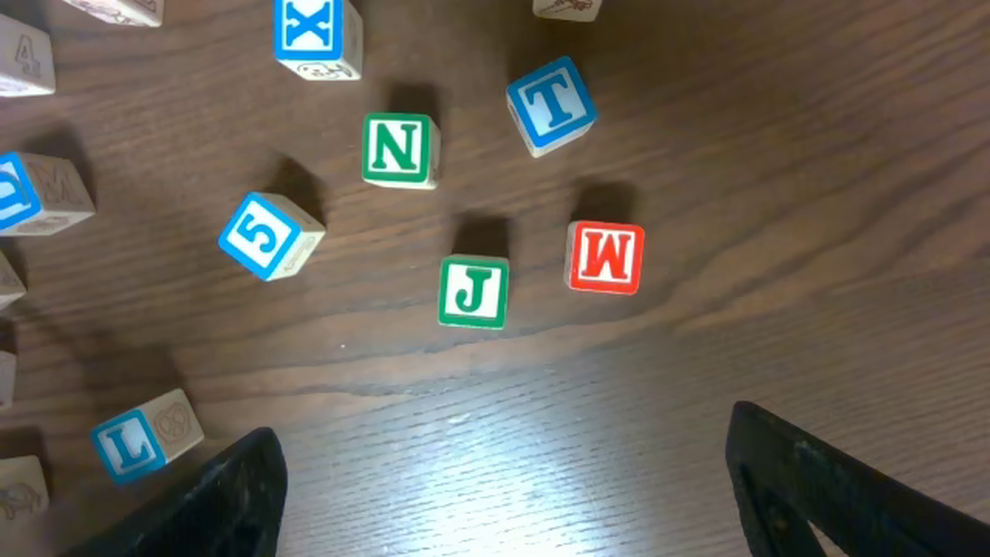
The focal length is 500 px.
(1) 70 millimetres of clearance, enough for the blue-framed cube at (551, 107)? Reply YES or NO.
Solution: YES.
